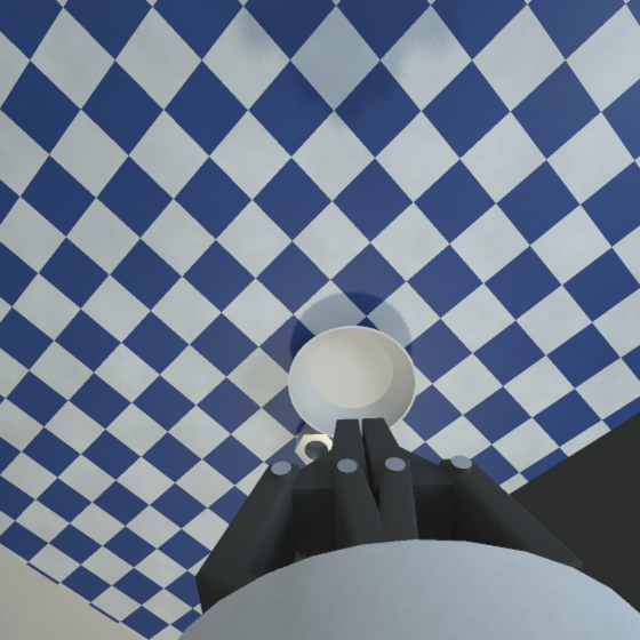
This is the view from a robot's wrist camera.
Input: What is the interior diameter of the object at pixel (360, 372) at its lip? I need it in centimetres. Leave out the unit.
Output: 9.4
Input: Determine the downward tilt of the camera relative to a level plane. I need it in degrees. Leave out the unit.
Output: 70
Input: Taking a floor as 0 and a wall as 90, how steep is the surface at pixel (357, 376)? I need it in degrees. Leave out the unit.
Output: 0
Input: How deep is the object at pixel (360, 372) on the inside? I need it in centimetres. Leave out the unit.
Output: 2.2
